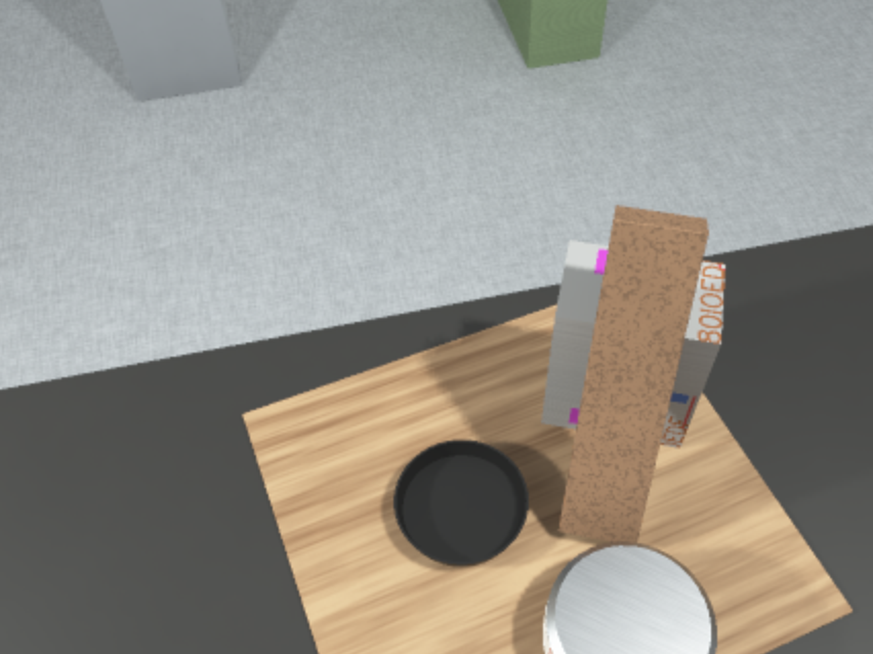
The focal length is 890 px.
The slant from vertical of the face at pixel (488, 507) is 90 deg.
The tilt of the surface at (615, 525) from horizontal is 64 deg.
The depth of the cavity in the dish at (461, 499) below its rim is 1 cm.
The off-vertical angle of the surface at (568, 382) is 0 deg.
